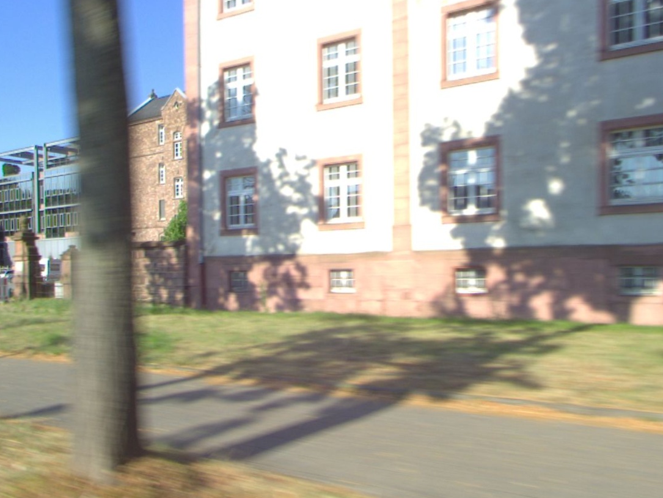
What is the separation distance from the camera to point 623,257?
43.5 ft

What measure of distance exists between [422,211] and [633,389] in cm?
1001

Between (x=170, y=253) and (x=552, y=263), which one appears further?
(x=170, y=253)

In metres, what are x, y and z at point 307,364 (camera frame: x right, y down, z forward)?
(-0.32, 1.47, 7.85)

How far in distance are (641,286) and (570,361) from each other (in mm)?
6630

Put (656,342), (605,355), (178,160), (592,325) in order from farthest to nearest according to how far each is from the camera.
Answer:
(178,160), (592,325), (656,342), (605,355)

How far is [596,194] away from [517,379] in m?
8.38

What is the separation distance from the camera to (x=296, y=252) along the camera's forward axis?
17.9 m

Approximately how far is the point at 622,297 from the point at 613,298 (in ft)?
0.61

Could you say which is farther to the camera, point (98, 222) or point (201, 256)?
point (201, 256)

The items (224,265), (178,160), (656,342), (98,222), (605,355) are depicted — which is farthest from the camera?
(178,160)

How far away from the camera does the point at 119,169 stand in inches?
146

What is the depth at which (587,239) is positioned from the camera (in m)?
13.7

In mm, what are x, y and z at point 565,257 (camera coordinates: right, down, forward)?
(5392, 185, 13874)

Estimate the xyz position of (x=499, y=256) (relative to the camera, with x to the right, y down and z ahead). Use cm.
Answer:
(409, 17, 1466)

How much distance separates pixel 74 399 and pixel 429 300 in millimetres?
10529

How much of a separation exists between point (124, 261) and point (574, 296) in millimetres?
12220

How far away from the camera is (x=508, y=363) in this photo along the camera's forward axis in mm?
7772

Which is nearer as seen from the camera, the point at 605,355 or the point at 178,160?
the point at 605,355

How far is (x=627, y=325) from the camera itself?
43.0 ft

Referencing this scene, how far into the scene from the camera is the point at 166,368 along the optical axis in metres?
8.20

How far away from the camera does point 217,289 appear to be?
19.5 metres

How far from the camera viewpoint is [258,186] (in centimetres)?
1865
